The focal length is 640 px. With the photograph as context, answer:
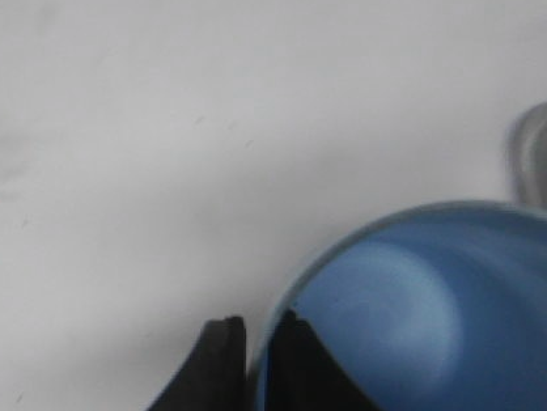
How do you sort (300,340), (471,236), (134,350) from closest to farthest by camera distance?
(300,340) < (471,236) < (134,350)

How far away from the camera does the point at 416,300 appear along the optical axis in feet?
0.587

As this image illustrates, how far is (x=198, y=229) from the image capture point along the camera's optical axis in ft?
0.815

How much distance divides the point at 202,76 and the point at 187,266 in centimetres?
7.4

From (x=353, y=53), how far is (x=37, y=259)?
0.482 ft

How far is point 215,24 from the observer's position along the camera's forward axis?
0.828 feet

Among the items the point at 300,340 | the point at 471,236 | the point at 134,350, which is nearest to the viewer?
the point at 300,340

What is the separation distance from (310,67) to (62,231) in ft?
0.379

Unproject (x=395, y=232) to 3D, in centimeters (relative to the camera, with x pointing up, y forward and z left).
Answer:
(-0.7, 18.0, -3.4)

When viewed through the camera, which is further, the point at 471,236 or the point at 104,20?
the point at 104,20

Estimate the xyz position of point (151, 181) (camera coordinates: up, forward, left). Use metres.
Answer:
(0.009, 0.247, 0.047)

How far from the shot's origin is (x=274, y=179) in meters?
0.252

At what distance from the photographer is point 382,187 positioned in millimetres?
256

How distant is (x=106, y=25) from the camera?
248 mm

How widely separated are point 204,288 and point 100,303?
0.132 ft

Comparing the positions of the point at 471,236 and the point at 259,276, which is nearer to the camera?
the point at 471,236

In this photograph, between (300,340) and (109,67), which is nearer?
(300,340)

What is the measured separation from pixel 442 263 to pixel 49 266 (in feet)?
0.482

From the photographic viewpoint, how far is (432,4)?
0.260m

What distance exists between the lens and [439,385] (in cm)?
17.6

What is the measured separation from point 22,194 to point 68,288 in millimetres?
40

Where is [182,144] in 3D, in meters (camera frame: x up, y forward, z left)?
(0.024, 0.249, 0.035)

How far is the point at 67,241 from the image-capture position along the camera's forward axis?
9.56 inches
